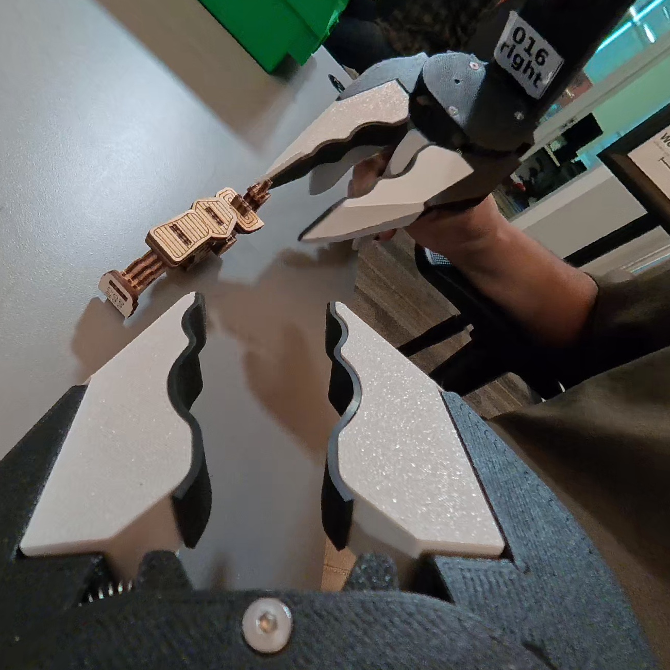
Seen from the camera, pixel (x=640, y=616) lies at a depth of 0.218 m.
The estimated distance from pixel (x=25, y=117) to pixel (x=640, y=616) is 0.359 m.
Pixel (x=352, y=60) sits 1.764 m from the camera.
Relative to the camera, pixel (x=631, y=593) sits at a depth of 0.226 m.
